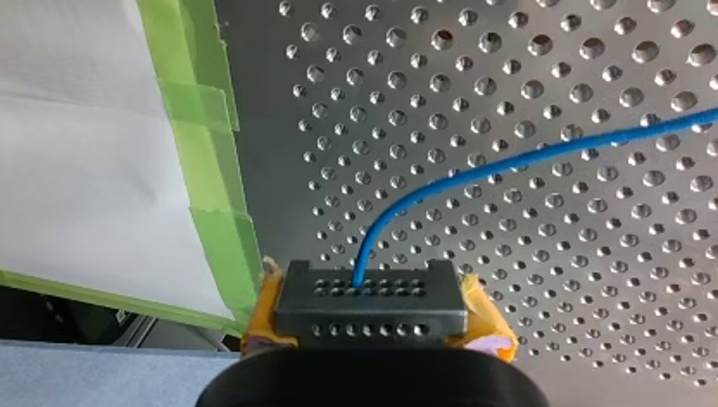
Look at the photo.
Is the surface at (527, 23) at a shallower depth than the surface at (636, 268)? Yes
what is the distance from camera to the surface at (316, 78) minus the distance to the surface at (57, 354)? -18.7 centimeters
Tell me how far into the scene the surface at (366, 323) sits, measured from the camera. 10.8 centimeters
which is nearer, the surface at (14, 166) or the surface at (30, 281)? The surface at (14, 166)
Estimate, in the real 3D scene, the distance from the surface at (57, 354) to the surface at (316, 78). 35.8 centimeters
